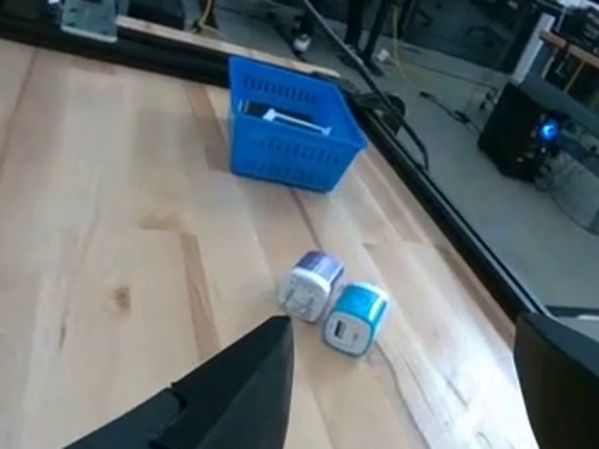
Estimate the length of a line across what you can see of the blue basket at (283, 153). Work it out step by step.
Actual size ≈ 11.5 cm
Opposite edges: (231, 114), (364, 142)
Size in pixels = √((364 - 231)² + (142 - 114)²) = 136 px
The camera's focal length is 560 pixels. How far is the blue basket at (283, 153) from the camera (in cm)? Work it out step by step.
Depth = focal length × actual size / size in pixels = 560 × 11.5 / 136 = 47.4 cm
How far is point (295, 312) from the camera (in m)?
0.340
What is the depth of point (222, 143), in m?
0.507
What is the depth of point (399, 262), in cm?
44.2
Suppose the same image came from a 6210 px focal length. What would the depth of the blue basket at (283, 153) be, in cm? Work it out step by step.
Depth = focal length × actual size / size in pixels = 6210 × 11.5 / 136 = 525.1 cm
